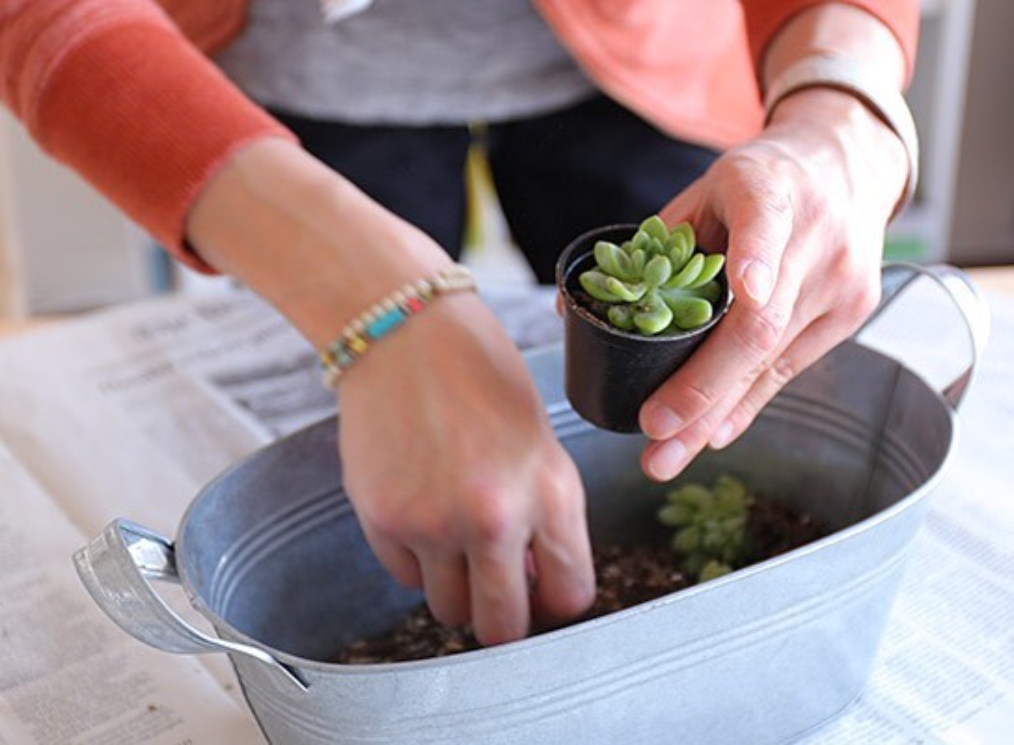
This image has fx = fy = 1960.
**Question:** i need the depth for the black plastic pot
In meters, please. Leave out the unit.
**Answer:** 0.656

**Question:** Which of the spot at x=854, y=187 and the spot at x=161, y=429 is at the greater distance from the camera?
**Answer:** spot at x=161, y=429

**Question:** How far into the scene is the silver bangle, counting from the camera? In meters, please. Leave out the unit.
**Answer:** 0.751

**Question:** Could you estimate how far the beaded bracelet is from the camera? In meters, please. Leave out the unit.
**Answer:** 0.700

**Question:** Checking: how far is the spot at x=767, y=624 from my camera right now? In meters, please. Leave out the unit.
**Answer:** 0.665

